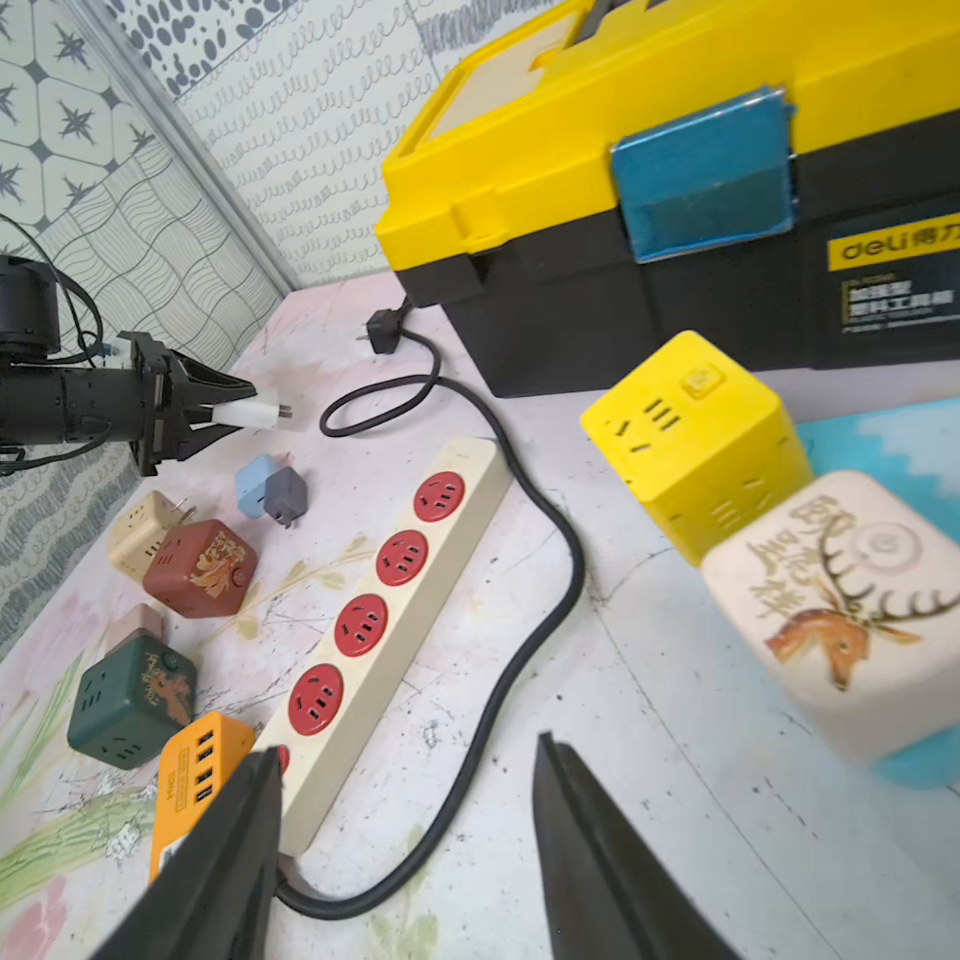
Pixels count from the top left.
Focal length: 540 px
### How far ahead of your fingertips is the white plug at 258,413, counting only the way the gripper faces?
16.2 inches

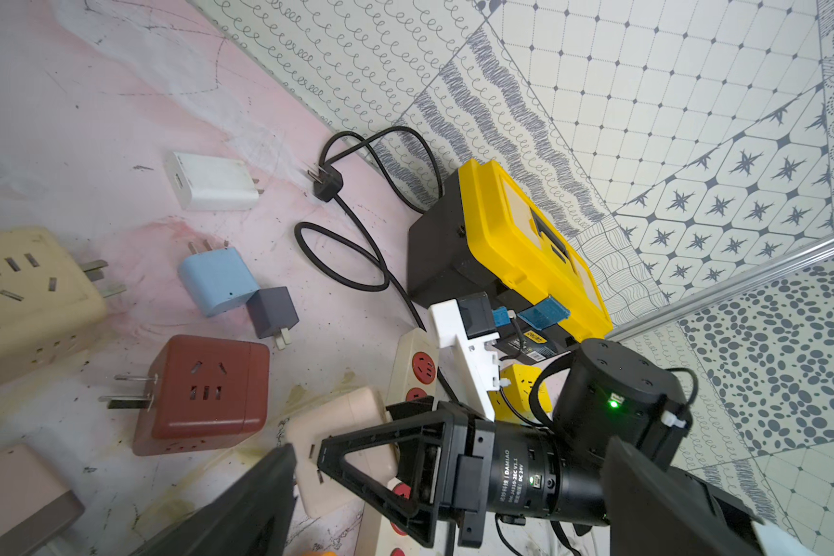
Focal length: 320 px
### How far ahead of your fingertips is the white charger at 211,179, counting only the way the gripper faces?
9.4 inches

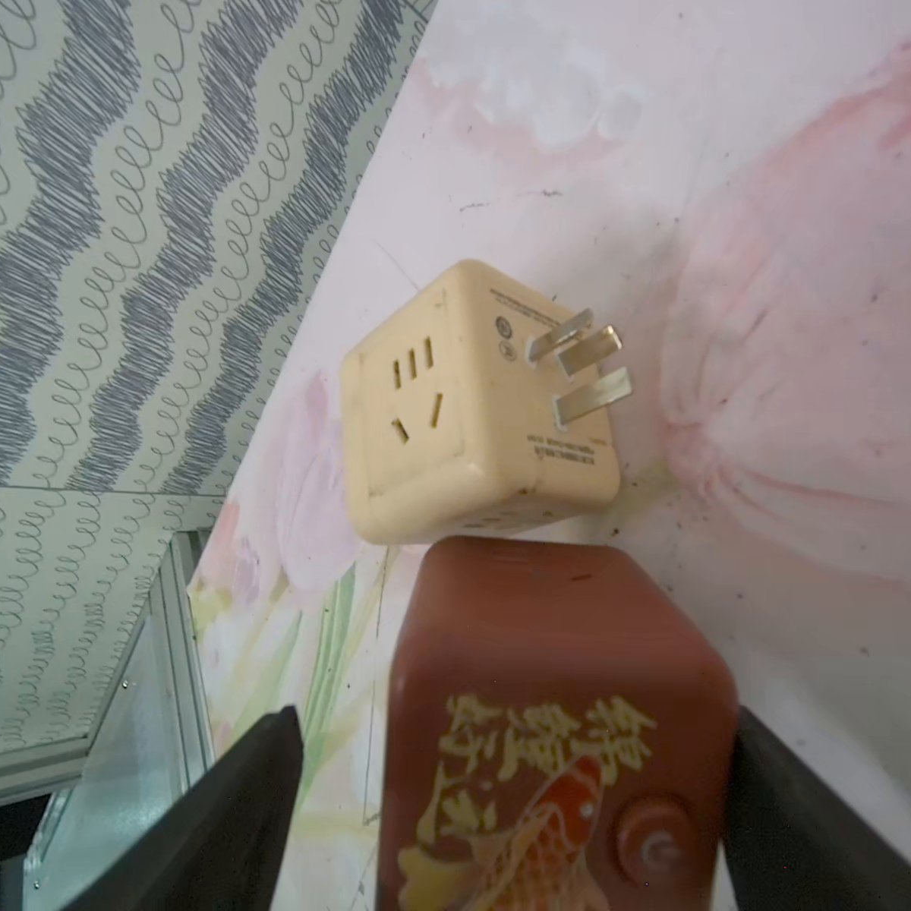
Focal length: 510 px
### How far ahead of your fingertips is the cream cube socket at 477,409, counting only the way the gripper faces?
1.6 inches

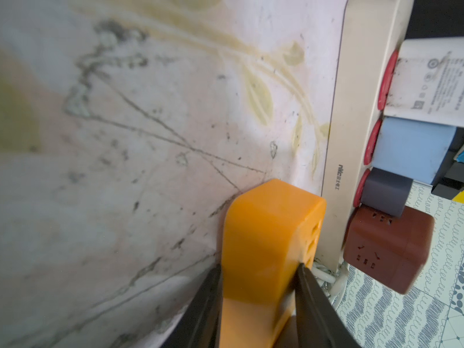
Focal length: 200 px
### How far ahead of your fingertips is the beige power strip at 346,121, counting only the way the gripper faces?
3.4 inches

